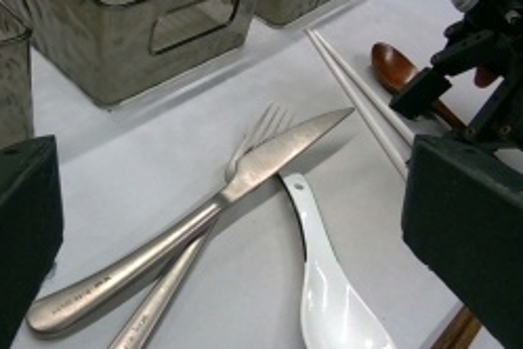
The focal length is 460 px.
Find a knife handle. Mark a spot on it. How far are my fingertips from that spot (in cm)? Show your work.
Where the fingertips would meet: pixel (235, 159), depth ≈ 11.4 cm
Knife handle: pixel (61, 308), depth ≈ 20.2 cm
Ahead = object depth - fingertip depth = 20.2 - 11.4 = 8.8 cm
Right of the fingertips ≈ -6.9 cm
Down from the fingertips ≈ 7.2 cm
Straight-line distance = √(ahead² + right² + down²) = √(8.8² + (-6.9)² + 7.2²) = 13.3 cm
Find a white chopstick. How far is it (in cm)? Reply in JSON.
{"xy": [393, 154], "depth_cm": 31.9}
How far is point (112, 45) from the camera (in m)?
0.269
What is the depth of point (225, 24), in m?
0.333
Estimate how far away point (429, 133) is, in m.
0.345
